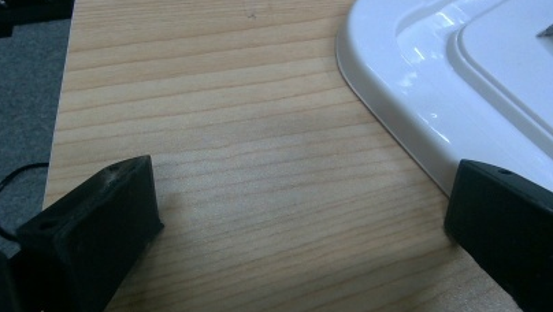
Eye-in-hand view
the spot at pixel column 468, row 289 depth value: 9 cm
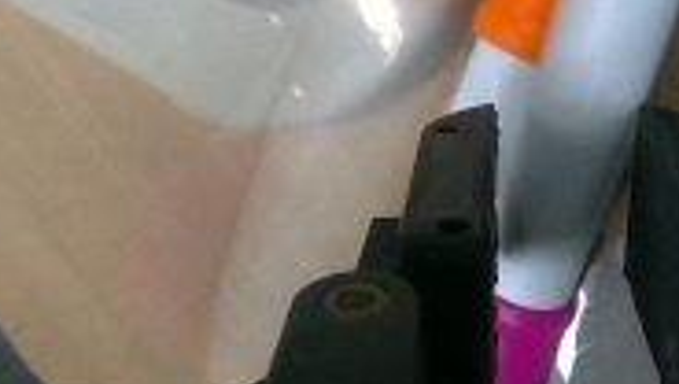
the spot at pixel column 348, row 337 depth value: 7 cm
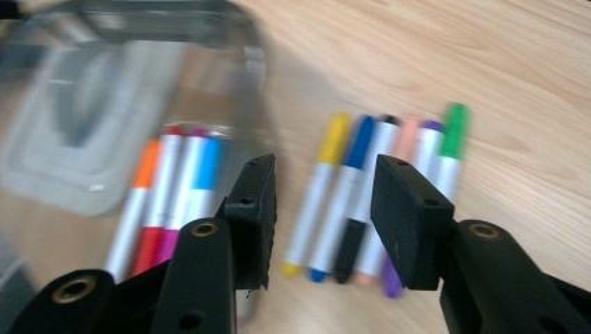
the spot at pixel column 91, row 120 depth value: 31 cm
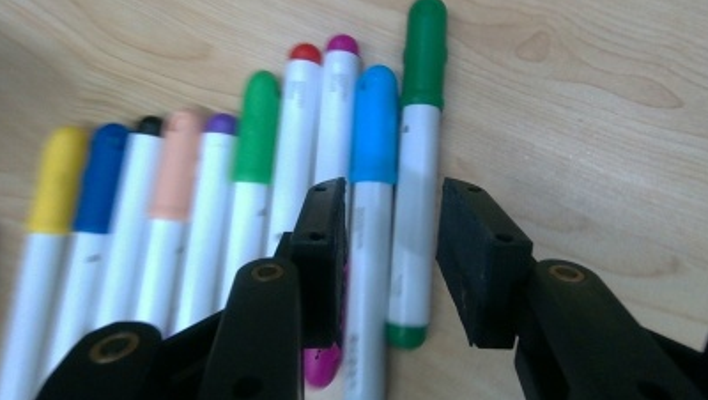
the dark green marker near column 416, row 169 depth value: 14 cm
